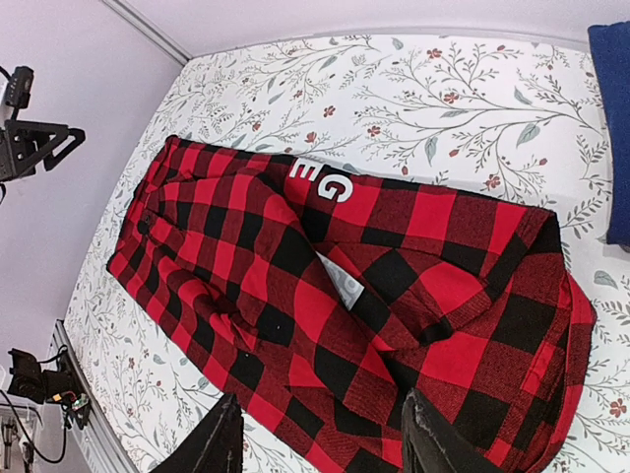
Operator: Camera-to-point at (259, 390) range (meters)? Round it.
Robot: 0.29 m
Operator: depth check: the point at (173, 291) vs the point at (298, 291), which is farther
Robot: the point at (173, 291)
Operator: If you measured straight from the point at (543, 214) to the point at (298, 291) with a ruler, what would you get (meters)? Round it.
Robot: 0.20 m
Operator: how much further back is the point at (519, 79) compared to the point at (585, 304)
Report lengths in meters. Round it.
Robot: 0.10 m
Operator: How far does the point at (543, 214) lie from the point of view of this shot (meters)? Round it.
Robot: 0.20 m
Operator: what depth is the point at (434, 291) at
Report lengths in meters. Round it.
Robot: 0.24 m
